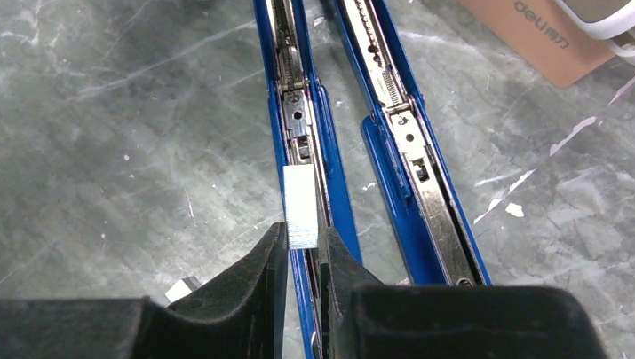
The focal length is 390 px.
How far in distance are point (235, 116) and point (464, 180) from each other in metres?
0.126

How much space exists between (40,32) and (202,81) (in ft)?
0.346

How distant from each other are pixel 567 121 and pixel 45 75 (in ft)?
0.952

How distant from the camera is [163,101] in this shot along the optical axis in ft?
0.710

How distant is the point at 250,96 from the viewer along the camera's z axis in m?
0.213

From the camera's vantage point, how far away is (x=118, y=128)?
8.53 inches

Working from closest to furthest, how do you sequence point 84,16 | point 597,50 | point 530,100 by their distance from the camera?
1. point 597,50
2. point 530,100
3. point 84,16

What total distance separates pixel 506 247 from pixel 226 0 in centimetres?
20.3

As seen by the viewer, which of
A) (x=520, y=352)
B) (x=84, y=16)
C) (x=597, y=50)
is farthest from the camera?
(x=84, y=16)

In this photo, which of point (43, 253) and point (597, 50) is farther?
point (43, 253)

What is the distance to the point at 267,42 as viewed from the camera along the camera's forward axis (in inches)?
7.49

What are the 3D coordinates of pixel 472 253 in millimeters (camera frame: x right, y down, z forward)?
(68, 32, 167)

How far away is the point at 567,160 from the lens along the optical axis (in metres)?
0.194

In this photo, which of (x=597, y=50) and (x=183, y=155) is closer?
(x=597, y=50)

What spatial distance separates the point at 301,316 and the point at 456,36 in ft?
0.543

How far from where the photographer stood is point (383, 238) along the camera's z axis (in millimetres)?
196

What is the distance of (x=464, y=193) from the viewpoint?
19.6cm

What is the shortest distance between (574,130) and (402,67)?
96mm

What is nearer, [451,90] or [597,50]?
[597,50]

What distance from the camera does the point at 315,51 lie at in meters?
0.213

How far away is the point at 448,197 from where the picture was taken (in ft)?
0.562

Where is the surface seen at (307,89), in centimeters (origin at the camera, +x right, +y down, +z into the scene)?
(-0.5, -4.3, 18.4)

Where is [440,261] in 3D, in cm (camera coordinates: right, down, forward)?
(5.4, 3.6, 16.7)
